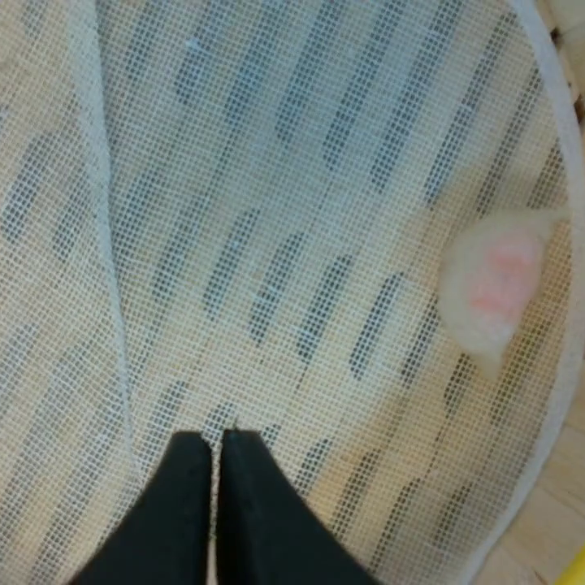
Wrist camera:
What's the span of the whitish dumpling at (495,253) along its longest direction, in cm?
4 cm.
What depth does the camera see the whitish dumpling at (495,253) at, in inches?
7 in.
